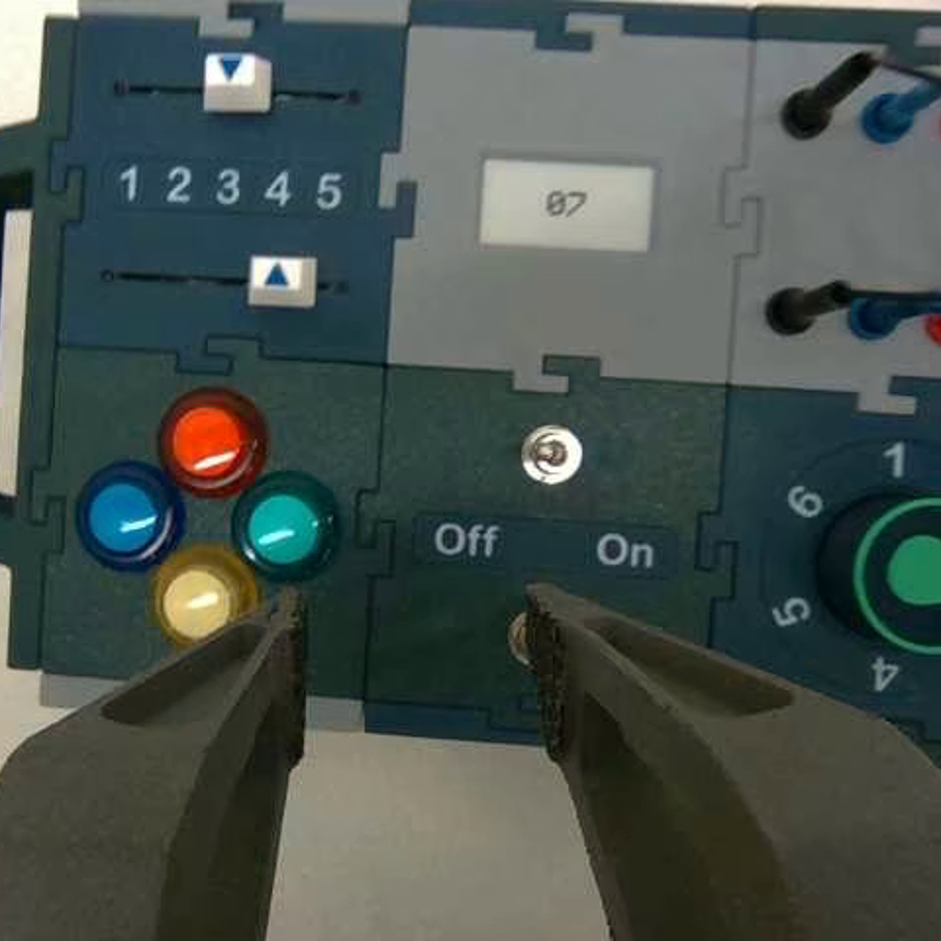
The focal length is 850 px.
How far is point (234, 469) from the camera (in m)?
0.239
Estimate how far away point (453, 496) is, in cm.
24.1
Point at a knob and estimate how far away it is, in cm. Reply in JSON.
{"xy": [928, 587], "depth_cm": 21.5}
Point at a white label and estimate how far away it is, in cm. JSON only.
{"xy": [551, 204], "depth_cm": 23.7}
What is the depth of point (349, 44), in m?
0.239
